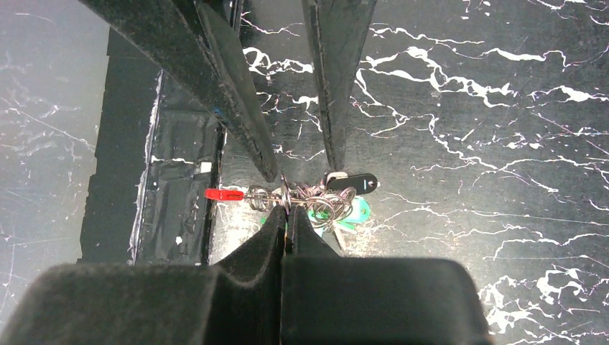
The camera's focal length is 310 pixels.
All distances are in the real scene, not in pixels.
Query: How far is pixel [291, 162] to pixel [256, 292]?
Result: 259mm
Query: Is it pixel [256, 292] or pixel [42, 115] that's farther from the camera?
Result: pixel [42, 115]
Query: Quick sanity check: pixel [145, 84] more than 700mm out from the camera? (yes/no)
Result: no
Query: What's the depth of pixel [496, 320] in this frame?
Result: 284mm
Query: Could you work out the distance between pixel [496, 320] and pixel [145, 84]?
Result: 408mm
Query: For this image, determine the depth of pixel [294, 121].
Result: 308mm
